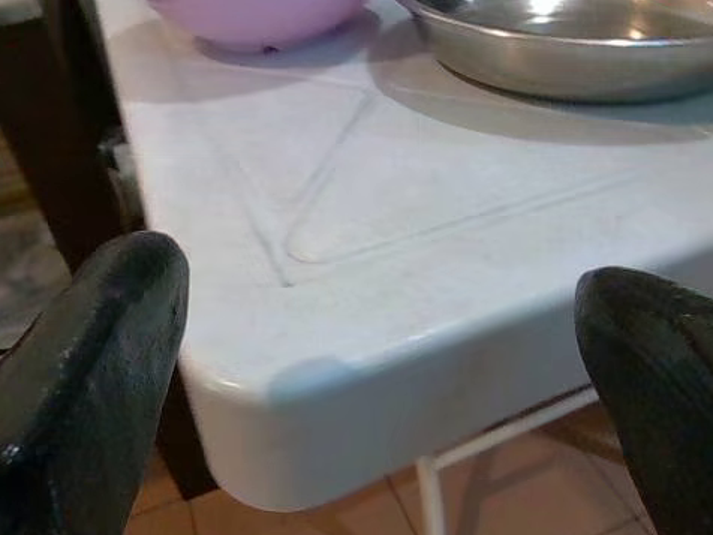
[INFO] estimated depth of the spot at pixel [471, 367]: 141 mm.
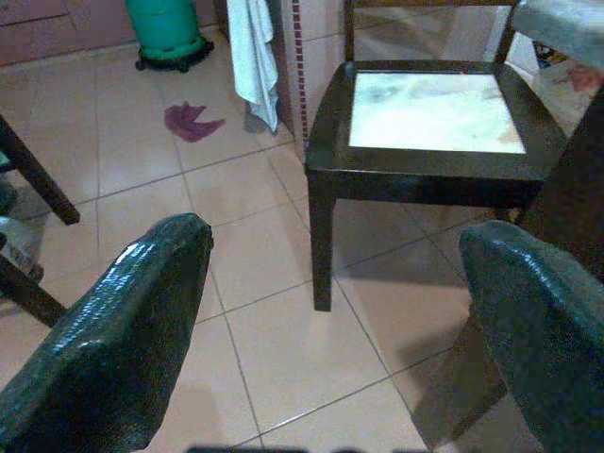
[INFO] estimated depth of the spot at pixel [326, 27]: 889 mm.
